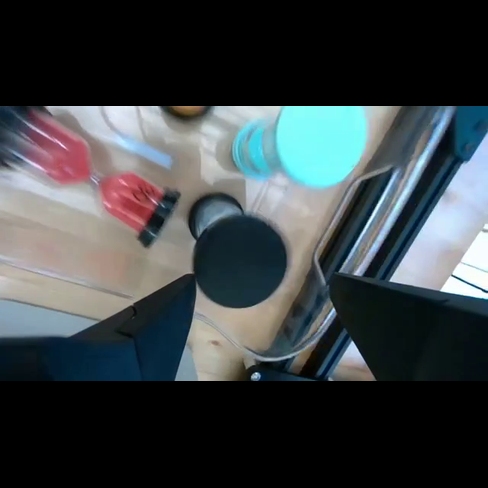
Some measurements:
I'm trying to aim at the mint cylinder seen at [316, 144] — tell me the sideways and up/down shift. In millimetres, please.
right: 21, up: 58
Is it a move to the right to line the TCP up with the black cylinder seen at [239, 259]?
No.
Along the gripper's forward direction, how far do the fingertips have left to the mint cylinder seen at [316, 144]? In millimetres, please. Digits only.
18
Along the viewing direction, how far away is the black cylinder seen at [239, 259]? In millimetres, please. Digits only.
119
